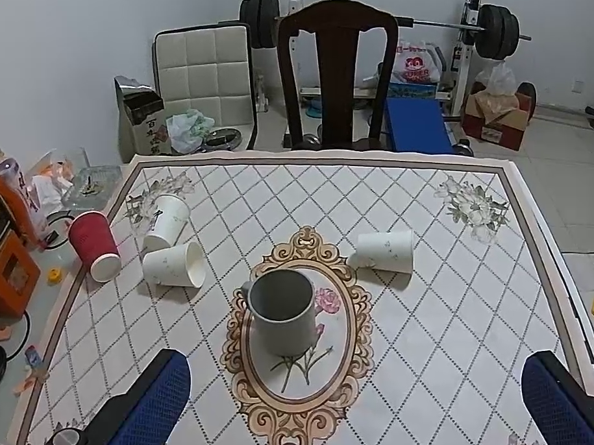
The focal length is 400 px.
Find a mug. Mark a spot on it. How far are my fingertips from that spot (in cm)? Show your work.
Where the fingertips would meet: pixel (356, 349), depth ≈ 12.9 cm
Mug: pixel (280, 300), depth ≈ 53.9 cm
Forward = object depth - fingertip depth = 53.9 - 12.9 = 41.0 cm
Right of the fingertips ≈ -10.1 cm
Down from the fingertips ≈ 4.8 cm
Distance = sqrt(forward^2 + right^2 + down^2) = sqrt(41.0^2 + (-10.1)^2 + 4.8^2) = 42.5 cm
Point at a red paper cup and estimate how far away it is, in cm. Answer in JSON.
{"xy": [92, 241], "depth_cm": 59.2}
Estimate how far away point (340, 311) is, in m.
0.606
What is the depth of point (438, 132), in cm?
197.9
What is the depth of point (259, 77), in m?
2.408
